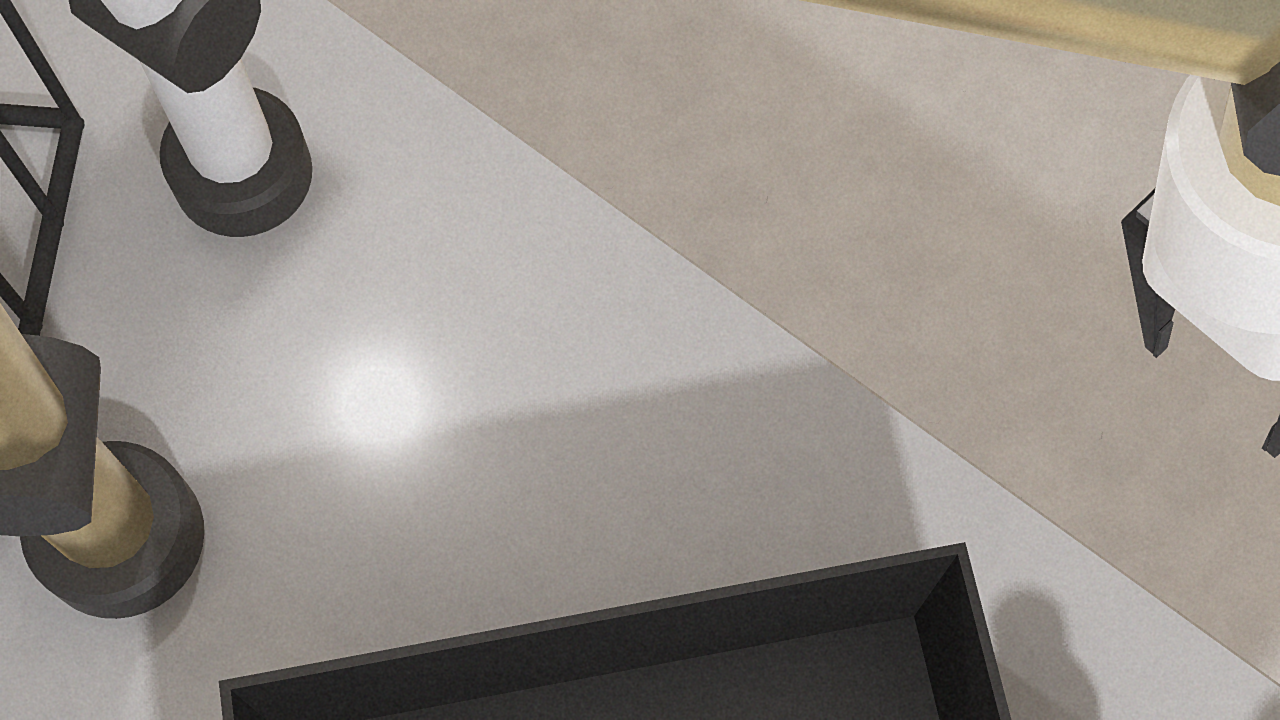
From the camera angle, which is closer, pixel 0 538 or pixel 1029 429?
pixel 0 538

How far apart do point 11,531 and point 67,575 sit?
10.1 cm

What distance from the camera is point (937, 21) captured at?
0.391 m

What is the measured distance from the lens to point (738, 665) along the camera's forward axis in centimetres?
82.3

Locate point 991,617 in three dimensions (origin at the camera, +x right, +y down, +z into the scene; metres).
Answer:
(0.163, 0.119, 0.835)

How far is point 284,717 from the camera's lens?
0.773 metres

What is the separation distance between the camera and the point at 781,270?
63.25 inches

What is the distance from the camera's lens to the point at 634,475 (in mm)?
857

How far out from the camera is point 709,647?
2.651 ft

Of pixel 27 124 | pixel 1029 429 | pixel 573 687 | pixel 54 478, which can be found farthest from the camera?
pixel 1029 429

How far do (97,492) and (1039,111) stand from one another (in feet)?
3.728

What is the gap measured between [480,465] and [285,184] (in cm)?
16.6

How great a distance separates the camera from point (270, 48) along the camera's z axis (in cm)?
93.5

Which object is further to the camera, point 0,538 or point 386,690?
point 0,538

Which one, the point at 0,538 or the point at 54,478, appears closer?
the point at 54,478

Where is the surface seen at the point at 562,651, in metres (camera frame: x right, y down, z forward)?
(-0.032, 0.122, 0.754)

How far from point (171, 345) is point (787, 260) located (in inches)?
32.26

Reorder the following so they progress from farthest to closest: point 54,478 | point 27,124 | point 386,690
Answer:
point 27,124 > point 386,690 > point 54,478

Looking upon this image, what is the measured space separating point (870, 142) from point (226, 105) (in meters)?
0.936

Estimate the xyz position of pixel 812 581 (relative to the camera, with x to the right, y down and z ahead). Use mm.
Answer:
(69, 88, 718)

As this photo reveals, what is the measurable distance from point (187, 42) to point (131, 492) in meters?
0.194

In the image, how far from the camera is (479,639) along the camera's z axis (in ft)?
2.324

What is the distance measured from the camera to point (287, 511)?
85.0 centimetres
